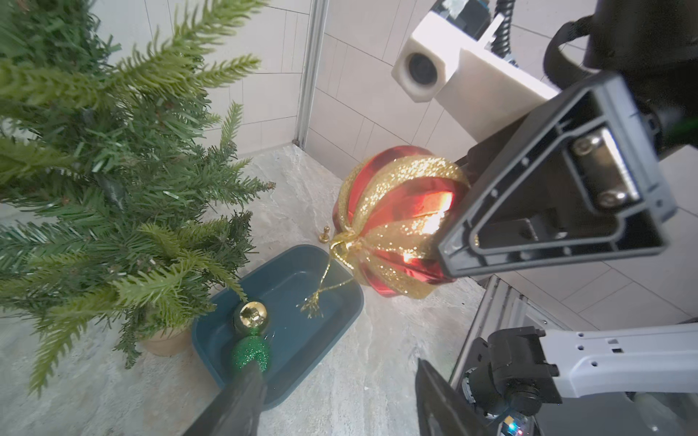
sideways move needed to align with the green ornament at (251, 348)? Roughly is fine.

5 inches to the left

Along the line the hand is pointing, how far ahead of the fingertips does the green ornament at (251, 348) lie? Roughly is fine.

6 inches

